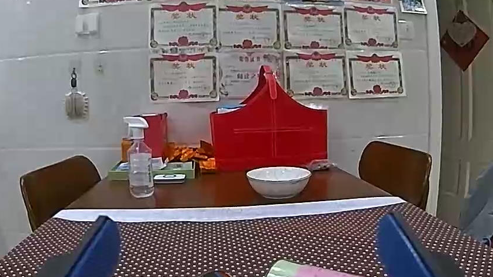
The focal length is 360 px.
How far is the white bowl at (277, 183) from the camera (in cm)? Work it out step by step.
True size: about 14.7 cm
Edges: (249, 182), (307, 182)
Size in pixels = 307 - 249 = 58 px
Depth = focal length * true size / size in pixels = 360 * 14.7 / 58 = 91.2 cm
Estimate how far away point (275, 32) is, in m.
1.471
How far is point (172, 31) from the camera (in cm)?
142.7
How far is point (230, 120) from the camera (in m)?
1.270
